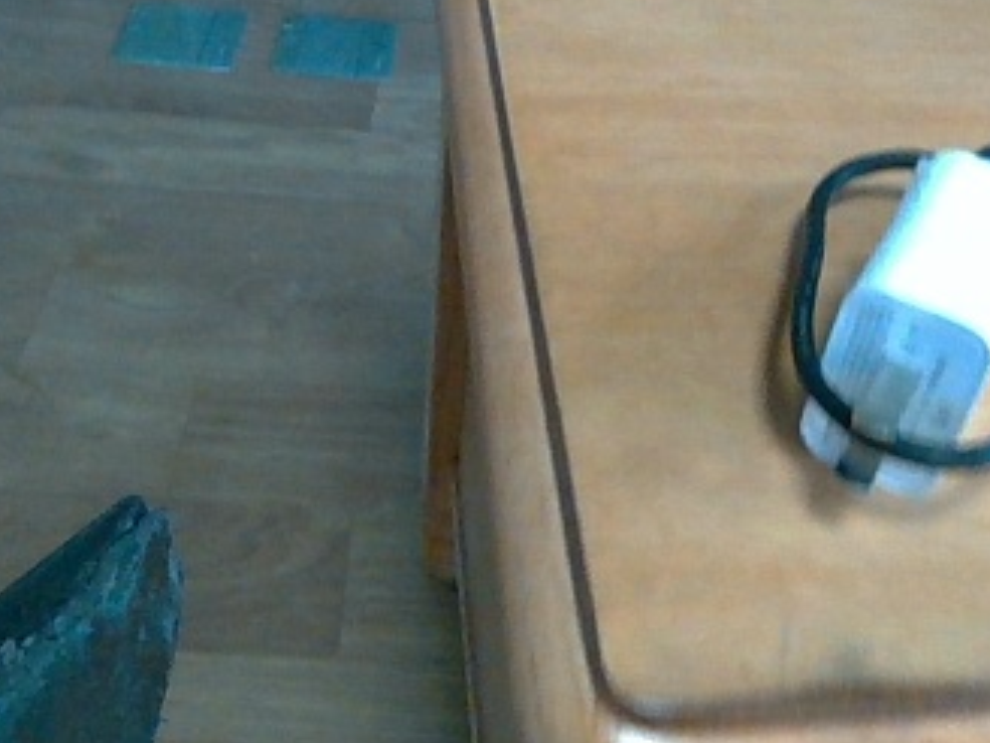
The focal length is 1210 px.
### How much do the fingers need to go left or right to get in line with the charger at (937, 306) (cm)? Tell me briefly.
That's 5.1 centimeters to the right.

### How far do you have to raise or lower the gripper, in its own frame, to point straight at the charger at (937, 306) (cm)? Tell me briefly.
Move the gripper 2.5 centimeters down.

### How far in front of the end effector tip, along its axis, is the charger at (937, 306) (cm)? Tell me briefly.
The charger at (937, 306): 8.0 centimeters.

